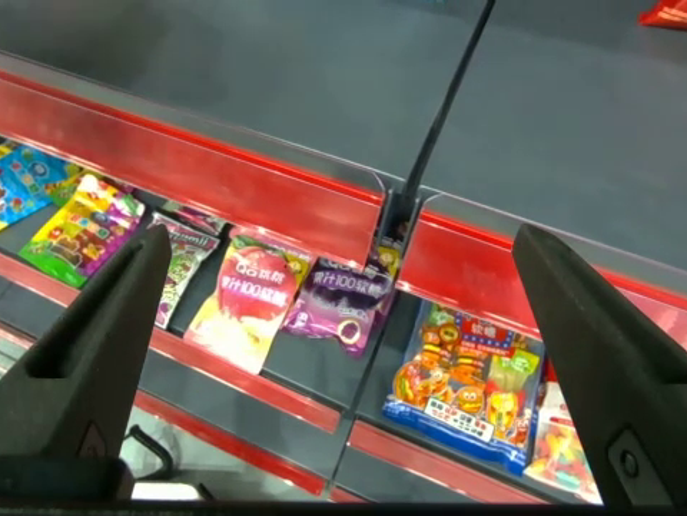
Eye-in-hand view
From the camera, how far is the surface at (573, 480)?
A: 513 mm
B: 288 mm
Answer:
A
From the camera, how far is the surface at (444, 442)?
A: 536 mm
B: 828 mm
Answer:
A
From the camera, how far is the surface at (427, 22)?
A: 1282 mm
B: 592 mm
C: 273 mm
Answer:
C
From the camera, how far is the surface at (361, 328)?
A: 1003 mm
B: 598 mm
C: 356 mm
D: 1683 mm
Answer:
B
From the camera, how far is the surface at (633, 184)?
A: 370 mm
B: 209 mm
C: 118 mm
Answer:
B
